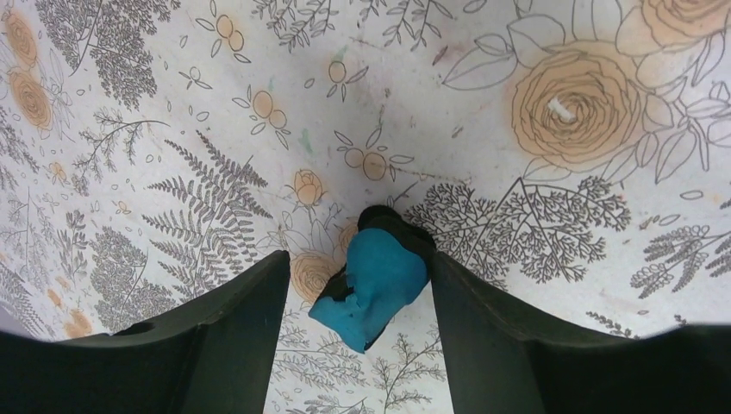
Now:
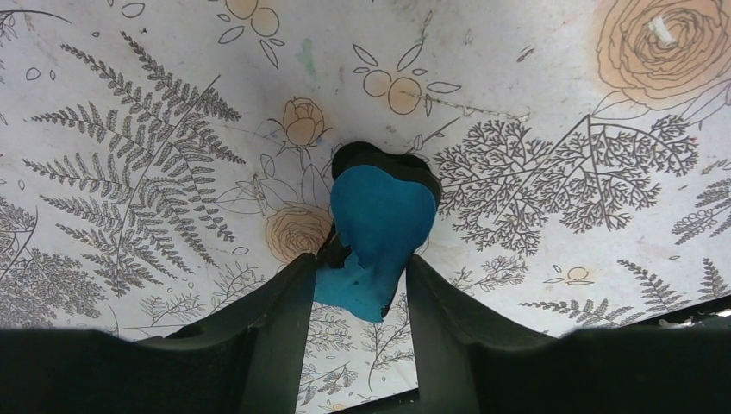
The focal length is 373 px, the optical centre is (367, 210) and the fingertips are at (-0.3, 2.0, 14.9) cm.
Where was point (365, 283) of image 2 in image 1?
[358, 318]
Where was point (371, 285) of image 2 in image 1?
[362, 321]
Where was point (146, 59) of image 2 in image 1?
[210, 146]
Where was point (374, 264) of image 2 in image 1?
[368, 305]
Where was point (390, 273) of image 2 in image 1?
[379, 317]
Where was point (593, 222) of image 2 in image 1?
[551, 273]
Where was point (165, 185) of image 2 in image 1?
[223, 233]
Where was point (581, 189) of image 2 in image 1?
[531, 242]
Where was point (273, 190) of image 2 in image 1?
[293, 239]
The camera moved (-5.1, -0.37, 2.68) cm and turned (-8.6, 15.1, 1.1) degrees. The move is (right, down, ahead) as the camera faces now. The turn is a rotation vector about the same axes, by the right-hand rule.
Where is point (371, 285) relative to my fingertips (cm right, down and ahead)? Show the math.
Same point in image 1: (362, 321)
Lens distortion: small
Corrected for the turn = (362, 321) rotated by (8.6, -15.1, -1.1) degrees = (264, 266)
Disparity in x = 264 - 371 = -107 px
Pixels from centre = 264 - 367 = -103 px
Depth = (focal length * move right - pixels from centre * move ahead) / disparity = (373 * (-5.1) - (-103) * 2.68) / (-107) = (-1902.3 - (-276.04)) / (-107) = -1626.26 / (-107) = 15.2 cm
Right of the camera = (x - centre x) * depth / focal length = (371 - 367) * 15.2 / 373 = 0.2 cm
Down from the camera = (y - centre y) * depth / focal length = (285 - 210) * 15.2 / 373 = 3.1 cm
From the fingertips = (right, down, depth) - fingertips = (0.2, 3.1, 15.2) - (-0.3, 2.0, 14.9) = (0.5, 1.1, 0.3) cm
Would the fingertips close on that exact spot? yes
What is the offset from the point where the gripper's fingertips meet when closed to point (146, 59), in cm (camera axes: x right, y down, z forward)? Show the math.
Same point in image 1: (210, 146)
Lens distortion: small
Corrected for the turn = (210, 146) rotated by (8.6, -15.1, -1.1) degrees = (64, 74)
Disparity in x = 64 - 146 = -82 px
Pixels from centre = 64 - 367 = -303 px
Depth = (focal length * move right - pixels from centre * move ahead) / disparity = (373 * (-5.1) - (-303) * 2.68) / (-82) = (-1902.3 - (-812.04)) / (-82) = -1090.26 / (-82) = 13.3 cm
Right of the camera ~ -8.0 cm
Down from the camera ~ -5.5 cm
From the fingertips = (right, down, depth) - fingertips = (-8.0, -5.5, 13.3) - (-0.3, 2.0, 14.9) = (-7.7, -7.5, -1.6) cm
Would the fingertips close on that exact spot? no
